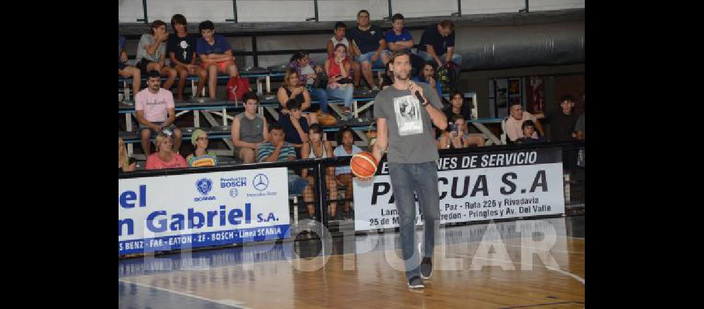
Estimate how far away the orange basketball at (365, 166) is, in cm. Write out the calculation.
Edges: (349, 164), (377, 164)
Physical size: about 28.9 cm
Apparent size = 377 - 349 = 28 px
Focal length: about 950 px
Distance = focal length * physical size / apparent size = 950 * 28.9 / 28 = 980.5 cm
